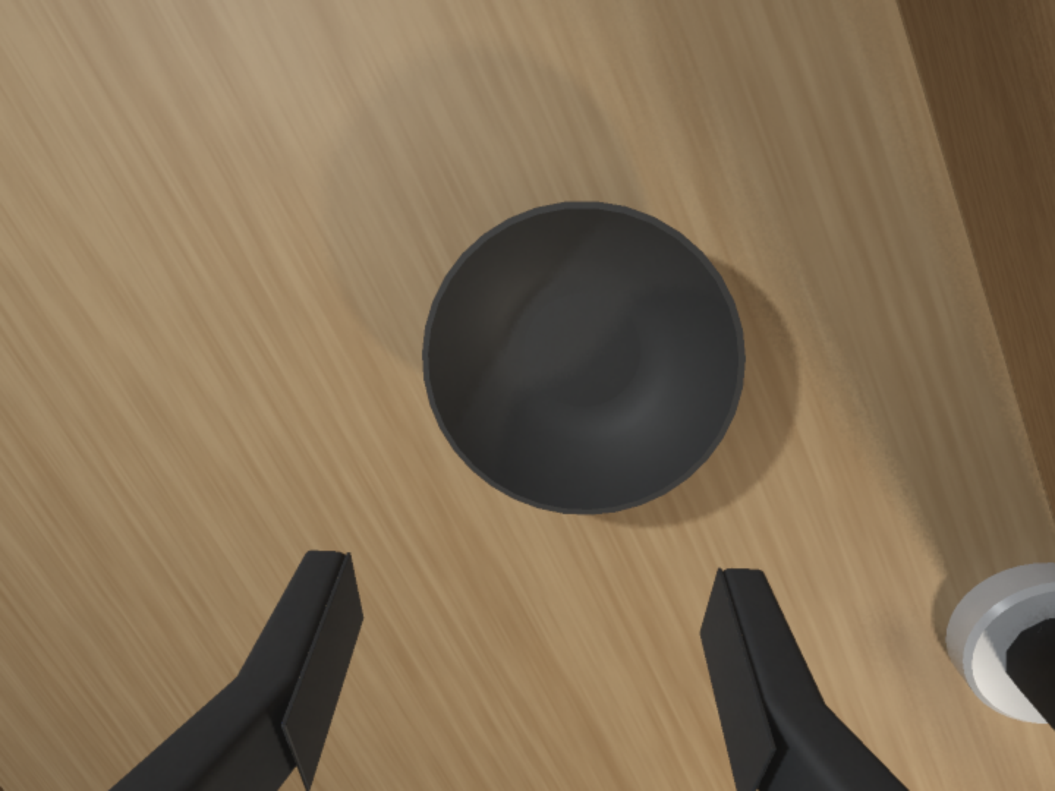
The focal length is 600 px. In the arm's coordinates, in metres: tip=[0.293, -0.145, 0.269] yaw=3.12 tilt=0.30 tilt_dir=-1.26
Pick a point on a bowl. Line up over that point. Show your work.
Bowl: pixel (583, 358)
Going straight down, the gripper lands at: (582, 350)
Error right in the picture ≈ 0.001 m
Error up in the picture ≈ -0.004 m
Picture right, in the arm's axes = (cos(yaw), sin(yaw)) = (cos(3.12), sin(3.12)) = (-1.000, 0.022)
Picture up, in the arm's axes = (-sin(yaw), cos(yaw)) = (-0.022, -1.000)
Move = error right × picture right + error up × picture up = 0.001 × (-1.000, 0.022) + (-0.004) × (-0.022, -1.000) = (-0.001, 0.004) m
Goal = tip + move = (0.293, -0.145) + (-0.001, 0.004) = (0.292, -0.141) m
Distance to move = √((-0.001)² + 0.004²) = 0.004 m
Lined up before moving (within 0.02 m)? 0.004 < 0.02, so yes
